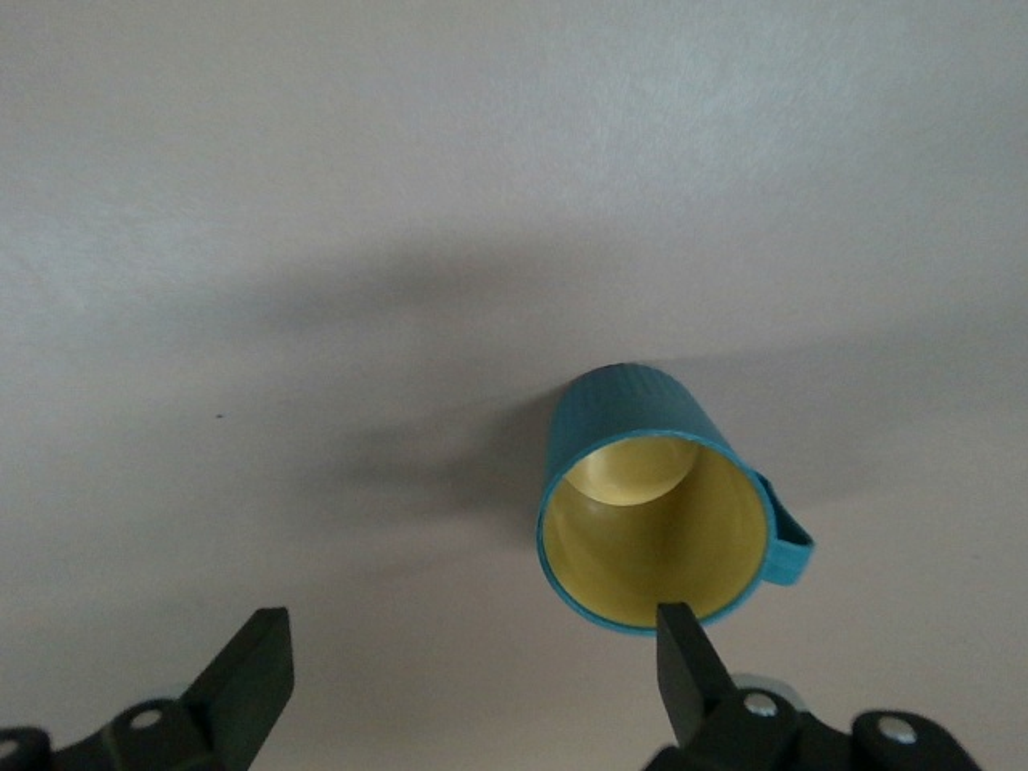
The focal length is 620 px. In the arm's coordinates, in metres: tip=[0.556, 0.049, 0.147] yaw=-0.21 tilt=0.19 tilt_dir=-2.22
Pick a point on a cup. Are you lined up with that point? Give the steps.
Cup: at (654, 514)
Spot straight below the gripper: (518, 418)
Error right in the image: about 0.068 m
Error up in the image: about -0.046 m
Image right, in the arm's axes = (cos(yaw), sin(yaw)) = (cos(-0.21), sin(-0.21)) = (0.978, -0.208)
Image up, in the arm's axes = (-sin(yaw), cos(yaw)) = (0.208, 0.978)
Move = error right * image right + error up * image up = 0.068 * (0.978, -0.208) + (-0.046) * (0.208, 0.978) = (0.057, -0.059) m
Goal = tip + move = (0.556, 0.049) + (0.057, -0.059) = (0.613, -0.010) m
Length of the move = sqrt(0.057^2 + (-0.059)^2) = 0.082 m
Lined up (within 0.02 m)? 0.082 >= 0.02, so no
